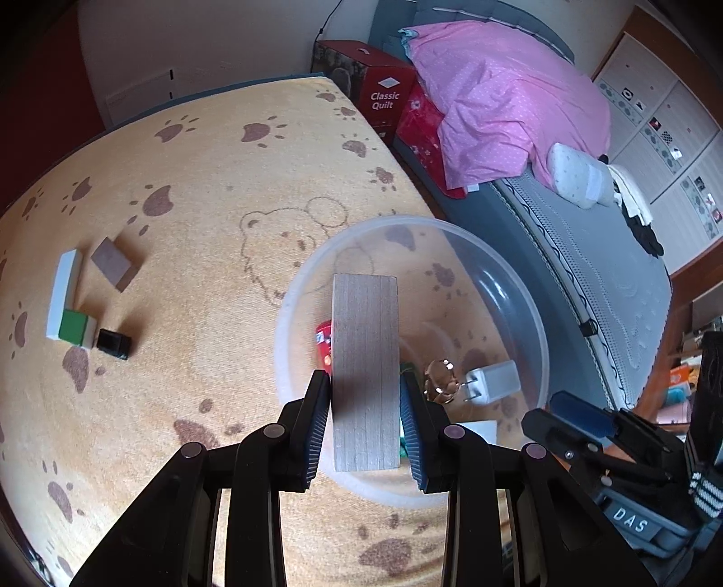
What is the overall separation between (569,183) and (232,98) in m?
1.21

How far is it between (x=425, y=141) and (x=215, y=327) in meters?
1.26

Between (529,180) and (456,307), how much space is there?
3.367 feet

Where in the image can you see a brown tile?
(115, 264)

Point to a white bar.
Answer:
(63, 289)

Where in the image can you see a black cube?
(114,343)

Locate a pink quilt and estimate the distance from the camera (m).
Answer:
(506,100), 0.700 m

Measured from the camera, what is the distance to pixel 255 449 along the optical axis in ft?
0.22

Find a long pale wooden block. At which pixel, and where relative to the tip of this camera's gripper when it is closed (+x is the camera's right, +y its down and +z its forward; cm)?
(365, 361), offset (0.2, -1.1, -1.3)

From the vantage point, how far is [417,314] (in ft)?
0.76

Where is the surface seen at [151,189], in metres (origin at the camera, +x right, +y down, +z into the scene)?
(-0.227, -0.126, 0.218)

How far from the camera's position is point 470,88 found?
30.76 inches

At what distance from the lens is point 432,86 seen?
931mm

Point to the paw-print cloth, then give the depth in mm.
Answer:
(204,181), 234 mm

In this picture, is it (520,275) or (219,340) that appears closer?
(219,340)

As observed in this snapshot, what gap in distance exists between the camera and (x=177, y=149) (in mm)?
242

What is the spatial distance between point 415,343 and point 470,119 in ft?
3.46

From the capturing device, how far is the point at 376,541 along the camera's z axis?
158mm

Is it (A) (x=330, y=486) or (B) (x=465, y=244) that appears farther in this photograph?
(B) (x=465, y=244)

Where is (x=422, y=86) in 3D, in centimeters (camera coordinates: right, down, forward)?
(28.5, -104.4, 99.8)

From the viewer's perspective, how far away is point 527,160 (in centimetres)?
81.5

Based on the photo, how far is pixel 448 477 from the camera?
65mm

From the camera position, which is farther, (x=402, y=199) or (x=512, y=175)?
(x=512, y=175)
